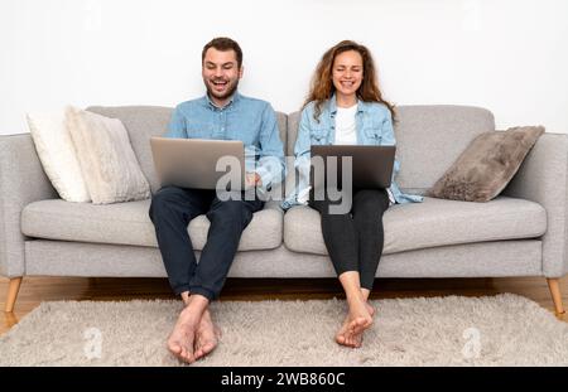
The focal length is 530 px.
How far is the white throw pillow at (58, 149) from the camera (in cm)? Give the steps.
Endpoints: (44, 110), (71, 202)
Actual size: about 36.9 cm
Size in pixels = sqrt((71 - 44)^2 + (202 - 110)^2) = 96 px
Distance = focal length * actual size / size in pixels = 530 * 36.9 / 96 = 203.7 cm
